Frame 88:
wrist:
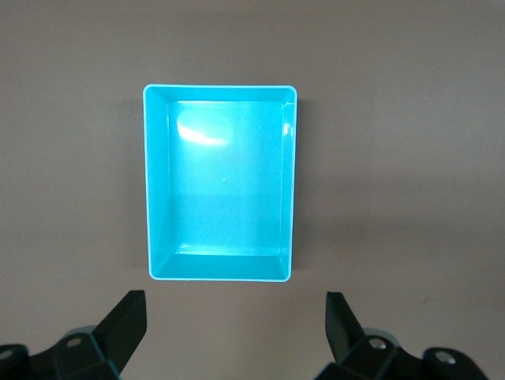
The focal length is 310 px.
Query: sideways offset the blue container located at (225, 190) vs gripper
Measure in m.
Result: left: 0.048
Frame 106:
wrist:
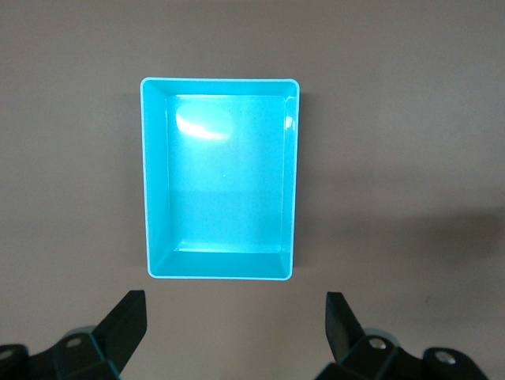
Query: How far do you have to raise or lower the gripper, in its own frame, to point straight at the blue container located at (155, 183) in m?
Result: up: 0.048
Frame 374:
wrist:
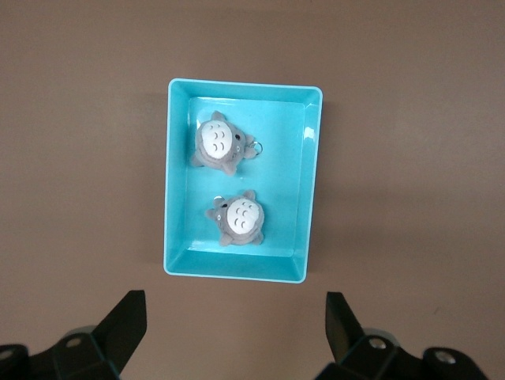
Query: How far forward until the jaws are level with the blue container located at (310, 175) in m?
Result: 0.353
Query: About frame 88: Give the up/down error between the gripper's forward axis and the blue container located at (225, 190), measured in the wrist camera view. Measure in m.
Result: up: 0.030
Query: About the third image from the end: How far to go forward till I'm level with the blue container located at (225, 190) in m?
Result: 0.438
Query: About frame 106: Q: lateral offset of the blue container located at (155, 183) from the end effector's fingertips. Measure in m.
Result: left: 0.160
